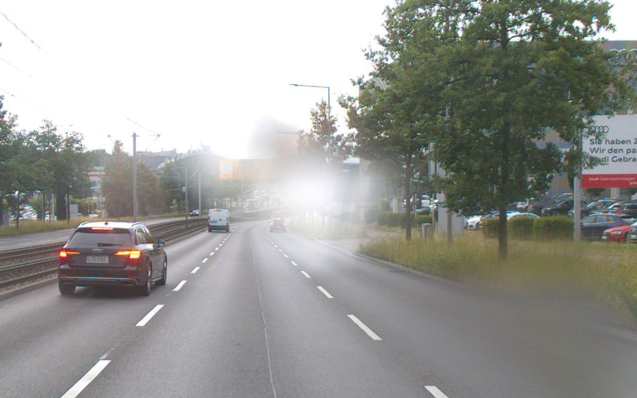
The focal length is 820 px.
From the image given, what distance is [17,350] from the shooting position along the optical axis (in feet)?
30.7

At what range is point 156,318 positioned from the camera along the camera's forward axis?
1276cm

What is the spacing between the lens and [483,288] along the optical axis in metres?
18.3

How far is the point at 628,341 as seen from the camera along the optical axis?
11.0 meters

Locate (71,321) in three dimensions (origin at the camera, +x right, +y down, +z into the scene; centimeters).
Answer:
(-373, 176, 1219)

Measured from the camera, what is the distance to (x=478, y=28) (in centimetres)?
2104

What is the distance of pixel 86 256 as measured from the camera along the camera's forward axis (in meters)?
14.6

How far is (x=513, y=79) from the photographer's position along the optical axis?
822 inches

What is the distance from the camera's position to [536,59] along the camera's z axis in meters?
19.7

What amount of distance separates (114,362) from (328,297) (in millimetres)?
8380

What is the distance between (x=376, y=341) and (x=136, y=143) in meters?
51.6

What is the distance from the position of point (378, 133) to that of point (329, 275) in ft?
35.1

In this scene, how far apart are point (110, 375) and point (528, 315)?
8.16m

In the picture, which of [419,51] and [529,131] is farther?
[419,51]

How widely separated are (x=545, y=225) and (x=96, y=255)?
26.9 metres

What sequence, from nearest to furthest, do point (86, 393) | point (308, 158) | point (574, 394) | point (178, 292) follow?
point (86, 393), point (574, 394), point (178, 292), point (308, 158)

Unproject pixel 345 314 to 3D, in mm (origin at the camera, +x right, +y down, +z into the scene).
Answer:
(461, 1863, 14031)

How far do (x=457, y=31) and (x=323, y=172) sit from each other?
46.9 m

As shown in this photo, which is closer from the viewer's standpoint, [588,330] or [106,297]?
[588,330]

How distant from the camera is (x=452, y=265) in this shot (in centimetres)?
2267

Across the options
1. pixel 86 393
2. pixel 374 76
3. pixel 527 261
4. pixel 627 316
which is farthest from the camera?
pixel 374 76

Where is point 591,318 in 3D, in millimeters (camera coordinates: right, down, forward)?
(4038, 1692, 12450)

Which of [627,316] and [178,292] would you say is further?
[178,292]
